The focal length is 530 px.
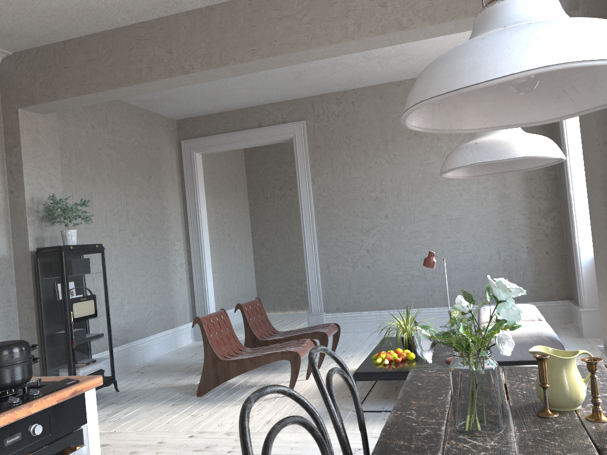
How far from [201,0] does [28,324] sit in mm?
3292

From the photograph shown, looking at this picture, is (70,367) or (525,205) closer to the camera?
(70,367)

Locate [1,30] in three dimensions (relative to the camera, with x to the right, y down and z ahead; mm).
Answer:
(-2728, -1656, 4412)

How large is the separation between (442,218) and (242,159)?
4.65 meters

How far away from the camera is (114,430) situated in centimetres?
399

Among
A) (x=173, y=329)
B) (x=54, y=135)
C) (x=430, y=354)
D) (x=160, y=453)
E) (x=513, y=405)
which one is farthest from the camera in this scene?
(x=173, y=329)

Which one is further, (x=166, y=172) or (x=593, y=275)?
(x=166, y=172)

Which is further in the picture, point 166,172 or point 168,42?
point 166,172

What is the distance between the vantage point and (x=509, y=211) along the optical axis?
6.56 metres

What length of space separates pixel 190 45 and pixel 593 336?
4.87 m

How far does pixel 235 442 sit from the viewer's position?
3500 mm

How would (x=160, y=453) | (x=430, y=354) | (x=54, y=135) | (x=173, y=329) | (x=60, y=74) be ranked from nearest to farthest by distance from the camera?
(x=430, y=354) < (x=160, y=453) < (x=60, y=74) < (x=54, y=135) < (x=173, y=329)

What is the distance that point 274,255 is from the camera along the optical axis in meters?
9.94

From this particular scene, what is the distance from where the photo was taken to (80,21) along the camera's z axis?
172 inches

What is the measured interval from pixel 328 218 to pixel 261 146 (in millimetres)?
3387

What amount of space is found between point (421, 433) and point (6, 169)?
488 centimetres

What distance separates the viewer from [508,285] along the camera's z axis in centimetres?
140

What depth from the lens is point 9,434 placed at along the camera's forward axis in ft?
5.24

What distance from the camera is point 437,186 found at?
6801 millimetres

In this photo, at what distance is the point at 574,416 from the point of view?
146 cm

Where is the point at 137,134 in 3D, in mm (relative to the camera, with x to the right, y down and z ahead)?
(-2486, -1229, 6909)

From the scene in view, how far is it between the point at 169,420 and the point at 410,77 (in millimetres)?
5003

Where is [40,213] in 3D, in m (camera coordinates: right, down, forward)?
(-2.72, -0.13, 4.99)
